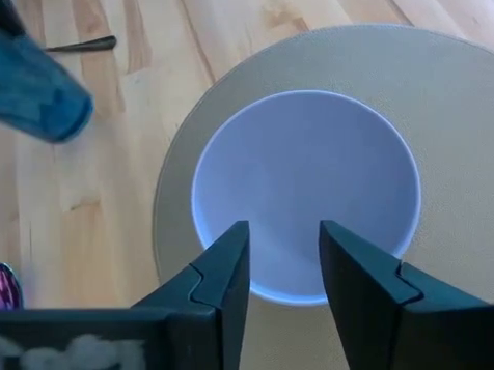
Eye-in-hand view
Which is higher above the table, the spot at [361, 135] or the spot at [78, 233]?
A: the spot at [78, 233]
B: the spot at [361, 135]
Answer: B
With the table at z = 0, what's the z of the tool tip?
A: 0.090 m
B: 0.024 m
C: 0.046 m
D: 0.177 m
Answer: D
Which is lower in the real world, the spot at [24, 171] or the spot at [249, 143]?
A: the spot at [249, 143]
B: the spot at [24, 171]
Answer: B
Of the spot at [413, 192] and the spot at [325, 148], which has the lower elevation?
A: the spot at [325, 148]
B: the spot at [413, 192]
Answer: A
